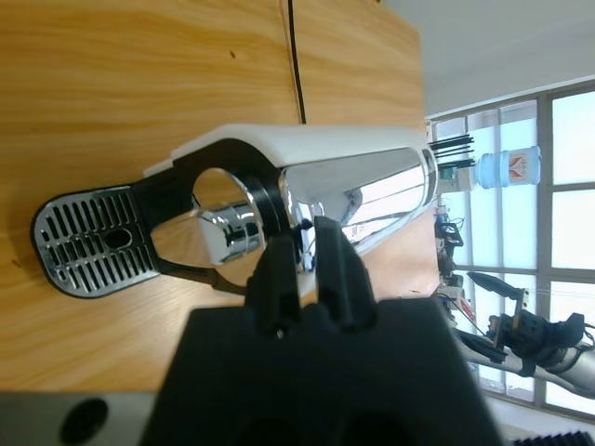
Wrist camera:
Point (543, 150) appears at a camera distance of 232.4 cm.
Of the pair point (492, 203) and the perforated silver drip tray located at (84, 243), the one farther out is point (492, 203).
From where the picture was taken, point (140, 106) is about 26.9 cm away.
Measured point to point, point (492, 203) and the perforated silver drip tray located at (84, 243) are 319.7 cm apart.
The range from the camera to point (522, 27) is 170.8 cm.
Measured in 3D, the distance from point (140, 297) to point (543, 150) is 312.5 cm.
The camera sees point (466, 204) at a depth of 280.6 cm.
